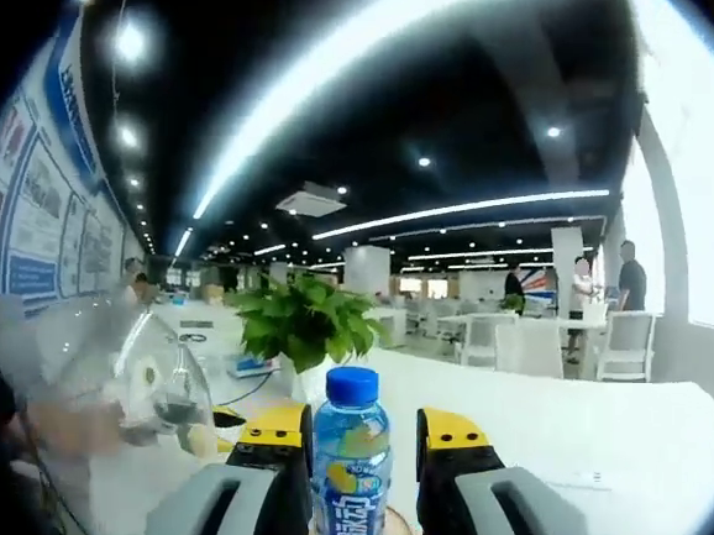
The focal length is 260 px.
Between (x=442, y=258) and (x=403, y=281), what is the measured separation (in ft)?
3.092

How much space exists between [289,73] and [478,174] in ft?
8.652

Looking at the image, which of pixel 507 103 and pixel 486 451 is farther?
pixel 507 103

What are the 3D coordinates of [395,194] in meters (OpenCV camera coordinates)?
(0.588, -1.120, 3.868)

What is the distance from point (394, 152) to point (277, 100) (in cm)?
151.7

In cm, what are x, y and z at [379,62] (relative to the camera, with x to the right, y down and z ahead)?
(16.9, -173.3, 169.4)

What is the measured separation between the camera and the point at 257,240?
17.677ft

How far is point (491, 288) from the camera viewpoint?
479.4cm

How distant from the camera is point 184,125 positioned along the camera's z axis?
7.002 ft

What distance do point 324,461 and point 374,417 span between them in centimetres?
5.3

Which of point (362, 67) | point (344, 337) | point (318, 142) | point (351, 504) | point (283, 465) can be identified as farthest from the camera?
point (318, 142)

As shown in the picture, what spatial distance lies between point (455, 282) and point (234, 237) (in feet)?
15.474

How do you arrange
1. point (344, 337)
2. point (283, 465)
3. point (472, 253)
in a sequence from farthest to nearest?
point (472, 253) > point (344, 337) > point (283, 465)

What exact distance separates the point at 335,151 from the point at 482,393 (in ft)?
9.814

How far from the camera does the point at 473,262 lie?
5.021 metres

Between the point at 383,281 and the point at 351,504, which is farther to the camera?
the point at 383,281

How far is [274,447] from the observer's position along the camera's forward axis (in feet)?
0.218

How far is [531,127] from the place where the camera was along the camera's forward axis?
2.056 m

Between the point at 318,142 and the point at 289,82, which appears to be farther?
the point at 318,142

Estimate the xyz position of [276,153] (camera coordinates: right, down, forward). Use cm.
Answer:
(-102.3, -143.9, 297.0)

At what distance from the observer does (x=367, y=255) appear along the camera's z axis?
17.730ft

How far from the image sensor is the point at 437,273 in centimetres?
512.9

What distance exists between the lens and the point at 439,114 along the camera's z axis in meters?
2.227
